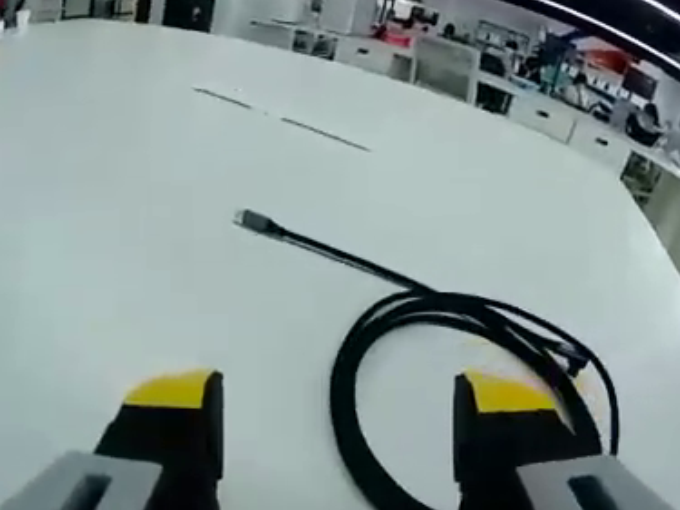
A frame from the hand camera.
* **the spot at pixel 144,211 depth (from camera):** 246 millimeters
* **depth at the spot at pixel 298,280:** 229 millimeters
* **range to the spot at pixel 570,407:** 178 millimeters
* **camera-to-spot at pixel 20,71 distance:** 488 millimeters
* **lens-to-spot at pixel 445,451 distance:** 153 millimeters
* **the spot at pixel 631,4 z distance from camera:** 3185 millimeters
